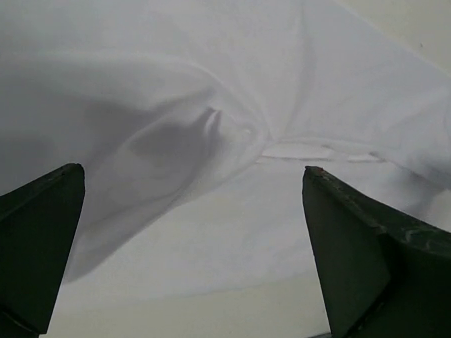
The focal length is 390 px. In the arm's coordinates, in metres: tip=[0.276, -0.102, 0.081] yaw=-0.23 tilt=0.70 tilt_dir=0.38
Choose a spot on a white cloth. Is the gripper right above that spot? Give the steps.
White cloth: at (87, 25)
Where the gripper would land: (122, 110)
Gap right in the image ≈ -0.011 m
Gap up in the image ≈ 0.045 m
Image right, in the arm's axes = (cos(yaw), sin(yaw)) = (cos(-0.23), sin(-0.23)) = (0.974, -0.228)
Image up, in the arm's axes = (-sin(yaw), cos(yaw)) = (0.228, 0.974)
Move = gap right × image right + gap up × image up = -0.011 × (0.974, -0.228) + 0.045 × (0.228, 0.974) = (0.000, 0.046) m
New position = tip + move = (0.276, -0.102) + (0.000, 0.046) = (0.276, -0.056) m
Length of the move = √(0.000² + 0.046²) = 0.046 m
Lined up (within 0.02 m)? 0.046 ≥ 0.02, so no
